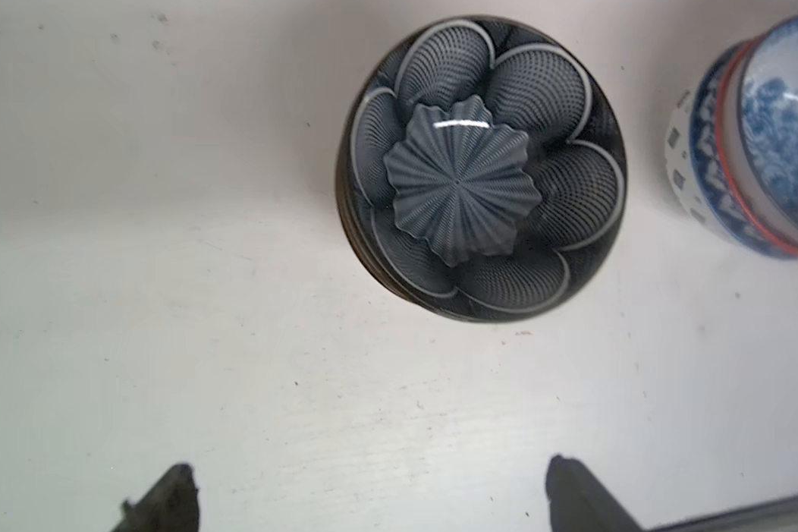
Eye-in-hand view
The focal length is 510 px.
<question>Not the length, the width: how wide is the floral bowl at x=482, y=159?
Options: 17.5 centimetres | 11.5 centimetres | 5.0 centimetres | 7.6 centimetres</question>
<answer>11.5 centimetres</answer>
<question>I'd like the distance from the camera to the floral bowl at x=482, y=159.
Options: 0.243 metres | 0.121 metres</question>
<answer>0.243 metres</answer>
